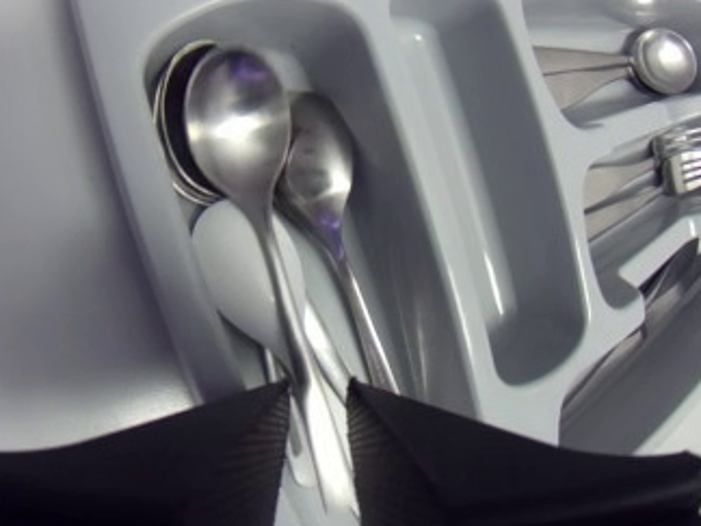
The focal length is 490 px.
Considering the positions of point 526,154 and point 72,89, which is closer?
point 72,89

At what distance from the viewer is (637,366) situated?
22.1 cm

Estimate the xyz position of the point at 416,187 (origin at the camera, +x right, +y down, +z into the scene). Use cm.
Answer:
(1.7, -1.9, 12.5)

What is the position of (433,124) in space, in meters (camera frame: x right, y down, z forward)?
(0.028, -0.046, 0.157)

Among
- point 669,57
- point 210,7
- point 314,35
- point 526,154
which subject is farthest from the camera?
point 669,57

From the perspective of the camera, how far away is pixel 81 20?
0.091 m

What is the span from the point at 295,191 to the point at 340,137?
0.067ft

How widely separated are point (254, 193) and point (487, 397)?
0.086 meters

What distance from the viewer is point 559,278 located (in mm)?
155

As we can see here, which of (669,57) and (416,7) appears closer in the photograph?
(416,7)

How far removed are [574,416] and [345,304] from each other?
0.131 metres

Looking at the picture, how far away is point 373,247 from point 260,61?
0.202 feet

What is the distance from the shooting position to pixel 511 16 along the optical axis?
5.29 inches

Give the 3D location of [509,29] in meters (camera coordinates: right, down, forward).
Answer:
(0.050, -0.072, 0.135)

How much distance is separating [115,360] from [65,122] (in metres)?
0.069

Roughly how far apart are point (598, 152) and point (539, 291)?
5.2cm

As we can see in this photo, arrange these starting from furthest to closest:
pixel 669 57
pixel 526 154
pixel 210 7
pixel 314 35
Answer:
pixel 669 57
pixel 526 154
pixel 314 35
pixel 210 7

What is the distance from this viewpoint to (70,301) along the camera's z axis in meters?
0.119

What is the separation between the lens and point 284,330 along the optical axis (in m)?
0.112

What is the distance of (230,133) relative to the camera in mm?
107

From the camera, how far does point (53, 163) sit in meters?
0.116

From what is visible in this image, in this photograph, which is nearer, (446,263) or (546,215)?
(446,263)

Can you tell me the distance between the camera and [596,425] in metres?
0.189
